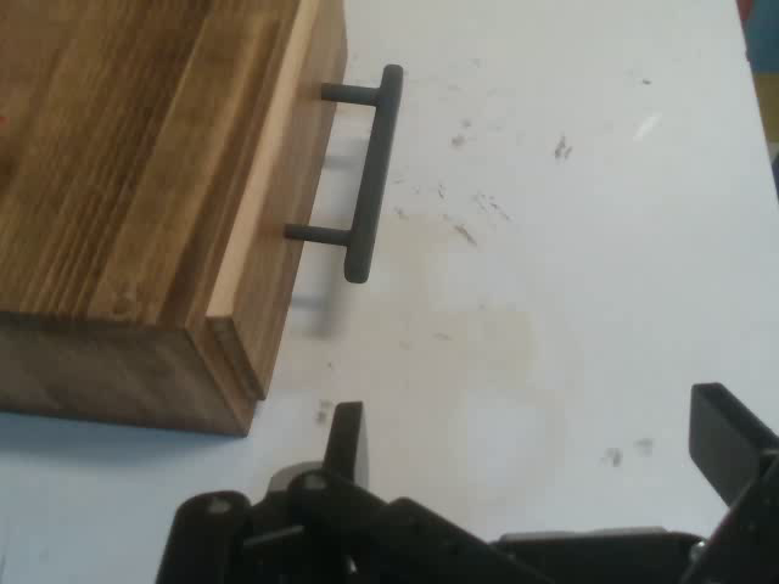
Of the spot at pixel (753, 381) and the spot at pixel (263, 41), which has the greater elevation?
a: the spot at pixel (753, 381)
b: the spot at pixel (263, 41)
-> b: the spot at pixel (263, 41)
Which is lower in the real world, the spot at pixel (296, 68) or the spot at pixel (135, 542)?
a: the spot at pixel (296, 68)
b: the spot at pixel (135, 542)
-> b: the spot at pixel (135, 542)
